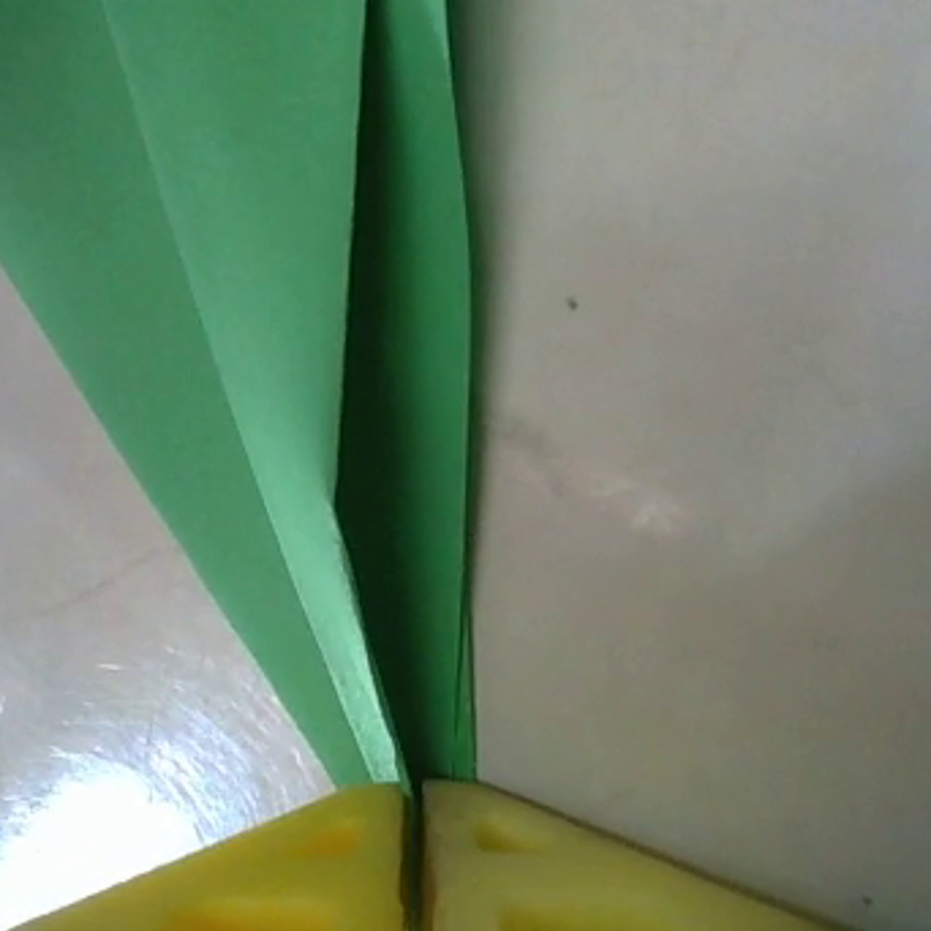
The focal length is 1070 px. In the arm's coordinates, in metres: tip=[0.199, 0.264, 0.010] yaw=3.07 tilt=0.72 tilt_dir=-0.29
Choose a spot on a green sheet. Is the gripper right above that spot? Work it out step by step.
Green sheet: at (118, 6)
Going straight down, the gripper lands at: (427, 834)
Gap right in the picture ~ -0.029 m
Gap up in the picture ~ 0.069 m
Picture right, in the arm's axes = (cos(yaw), sin(yaw)) = (cos(3.07), sin(3.07)) = (-0.997, 0.072)
Picture up, in the arm's axes = (-sin(yaw), cos(yaw)) = (-0.072, -0.997)
Move = gap right * picture right + gap up * picture up = -0.029 * (-0.997, 0.072) + 0.069 * (-0.072, -0.997) = (0.024, -0.071) m
Target = tip + move = (0.199, 0.264) + (0.024, -0.071) = (0.223, 0.193) m
Distance to move = sqrt(0.024**2 + (-0.071)**2) = 0.075 m
Lined up (within 0.02 m)? 0.075 >= 0.02, so no
